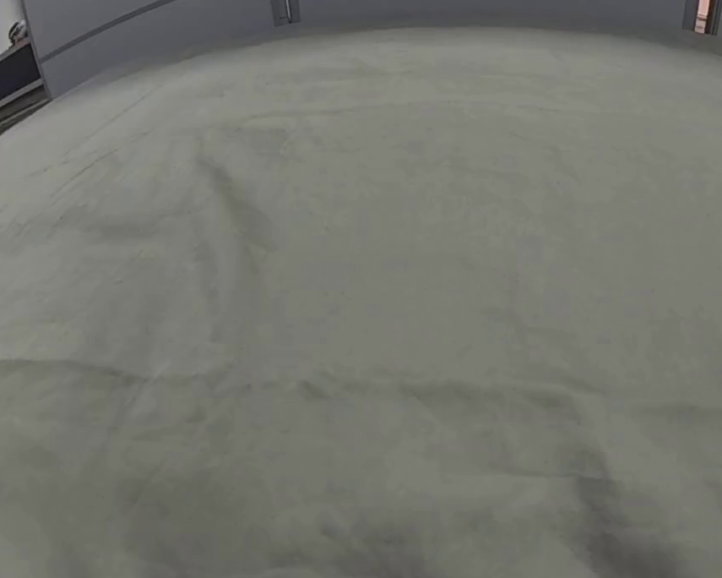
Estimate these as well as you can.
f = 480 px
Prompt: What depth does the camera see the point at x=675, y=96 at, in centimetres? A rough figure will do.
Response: 26 centimetres

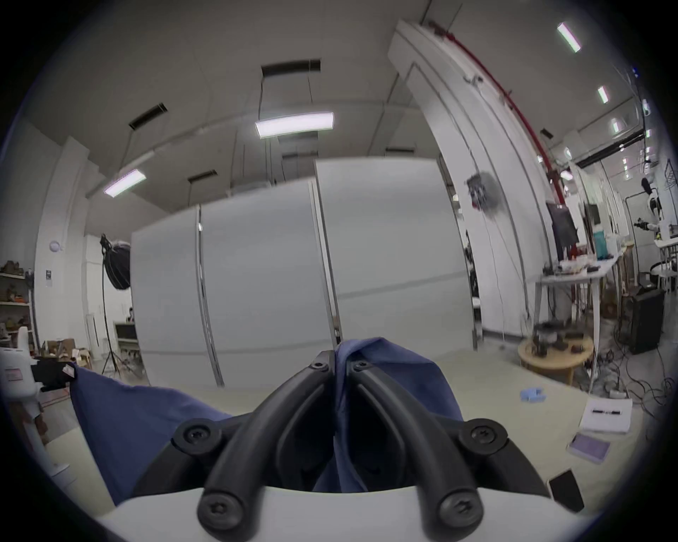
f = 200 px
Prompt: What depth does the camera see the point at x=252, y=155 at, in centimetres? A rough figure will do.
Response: 552 centimetres

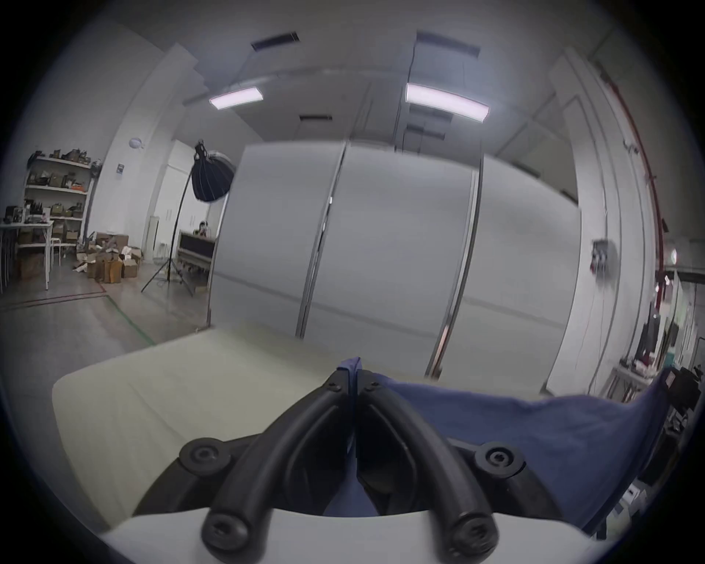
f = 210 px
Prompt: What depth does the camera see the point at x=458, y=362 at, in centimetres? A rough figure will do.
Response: 132 centimetres

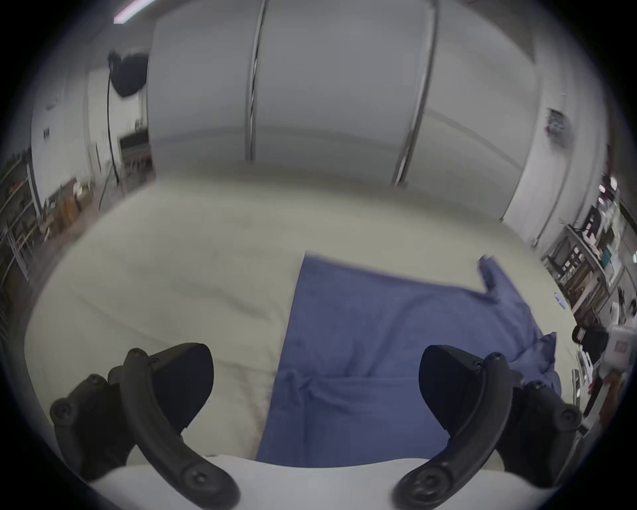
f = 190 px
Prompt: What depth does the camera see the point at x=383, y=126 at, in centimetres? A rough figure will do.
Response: 93 centimetres

